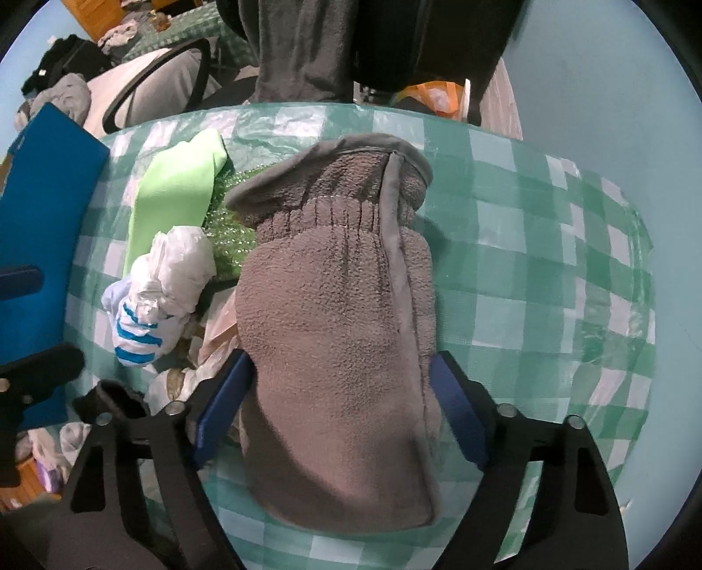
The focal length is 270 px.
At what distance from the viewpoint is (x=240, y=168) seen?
0.165m

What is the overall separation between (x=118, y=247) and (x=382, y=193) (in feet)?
0.687

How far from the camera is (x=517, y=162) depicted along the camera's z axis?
151mm

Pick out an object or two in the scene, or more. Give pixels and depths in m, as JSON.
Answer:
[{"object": "grey fleece mitten", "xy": [337, 341], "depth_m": 0.092}, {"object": "green-checked tabletop", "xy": [548, 272], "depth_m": 0.138}, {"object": "green-and-white checked tablecloth", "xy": [548, 246], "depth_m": 0.140}]

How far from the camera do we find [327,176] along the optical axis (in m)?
0.095

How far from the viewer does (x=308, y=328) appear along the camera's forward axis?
0.303 feet

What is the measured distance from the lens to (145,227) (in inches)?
4.71

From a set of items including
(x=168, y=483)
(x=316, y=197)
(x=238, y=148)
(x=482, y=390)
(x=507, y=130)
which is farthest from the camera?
(x=507, y=130)

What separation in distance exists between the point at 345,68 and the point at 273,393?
0.446 metres

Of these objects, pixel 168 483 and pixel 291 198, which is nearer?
pixel 168 483

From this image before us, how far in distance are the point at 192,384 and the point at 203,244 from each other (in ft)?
0.229

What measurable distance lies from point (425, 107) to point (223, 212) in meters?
0.263

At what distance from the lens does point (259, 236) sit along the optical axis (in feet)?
0.347

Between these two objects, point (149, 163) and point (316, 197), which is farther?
point (149, 163)

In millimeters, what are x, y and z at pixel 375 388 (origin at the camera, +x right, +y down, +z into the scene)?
(13, 38, 93)

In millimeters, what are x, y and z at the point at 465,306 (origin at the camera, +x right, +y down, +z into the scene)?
(70, 13, 140)

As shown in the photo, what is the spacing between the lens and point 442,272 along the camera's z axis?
0.145 metres

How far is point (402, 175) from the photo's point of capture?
0.329 feet
